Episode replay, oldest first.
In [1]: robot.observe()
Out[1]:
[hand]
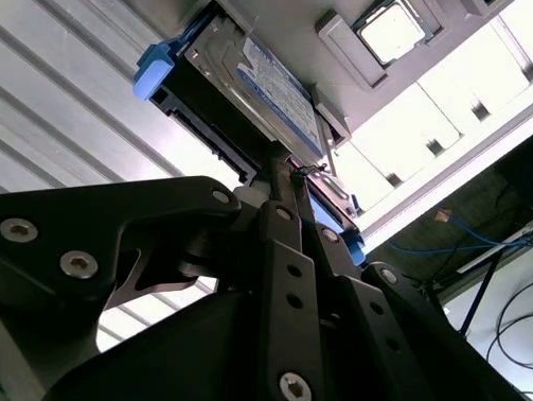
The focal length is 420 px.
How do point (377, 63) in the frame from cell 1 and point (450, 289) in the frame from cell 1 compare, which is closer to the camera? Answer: point (377, 63) in the frame from cell 1
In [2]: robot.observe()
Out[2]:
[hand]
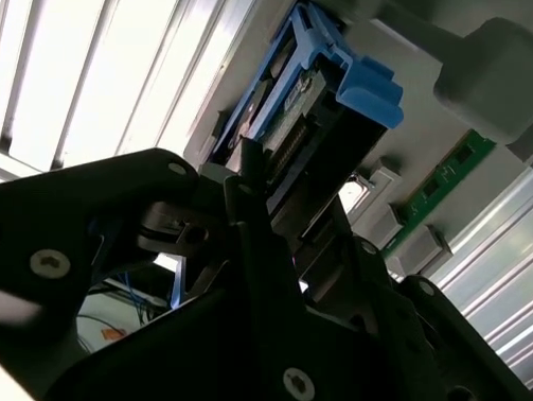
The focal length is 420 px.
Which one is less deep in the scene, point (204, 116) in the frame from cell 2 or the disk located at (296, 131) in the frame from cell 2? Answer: disk located at (296, 131) in the frame from cell 2
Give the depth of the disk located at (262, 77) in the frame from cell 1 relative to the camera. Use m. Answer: 0.210
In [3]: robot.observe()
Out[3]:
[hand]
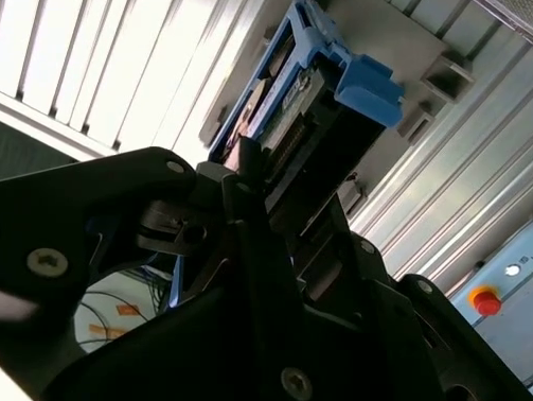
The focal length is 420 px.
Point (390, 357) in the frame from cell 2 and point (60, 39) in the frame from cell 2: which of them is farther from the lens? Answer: point (60, 39) in the frame from cell 2
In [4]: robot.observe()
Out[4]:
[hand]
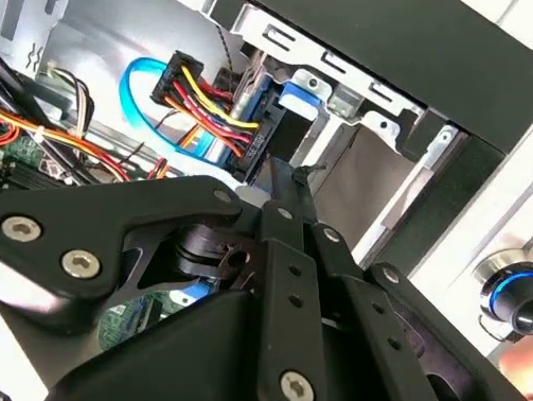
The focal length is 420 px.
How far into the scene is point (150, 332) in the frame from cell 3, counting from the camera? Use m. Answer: 0.070
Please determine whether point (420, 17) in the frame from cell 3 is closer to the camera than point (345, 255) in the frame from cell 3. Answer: No.
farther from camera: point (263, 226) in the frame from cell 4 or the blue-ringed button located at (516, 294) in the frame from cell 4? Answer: blue-ringed button located at (516, 294) in the frame from cell 4
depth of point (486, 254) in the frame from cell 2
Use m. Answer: 0.336
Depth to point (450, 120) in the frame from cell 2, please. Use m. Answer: 0.273
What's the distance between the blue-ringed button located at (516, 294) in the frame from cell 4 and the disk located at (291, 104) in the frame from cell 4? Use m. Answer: 0.315
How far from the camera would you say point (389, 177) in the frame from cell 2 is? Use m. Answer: 0.287
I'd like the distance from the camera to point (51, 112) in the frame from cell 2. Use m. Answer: 0.290
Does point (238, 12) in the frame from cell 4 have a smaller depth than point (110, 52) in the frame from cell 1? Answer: Yes.
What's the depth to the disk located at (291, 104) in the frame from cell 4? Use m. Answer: 0.175
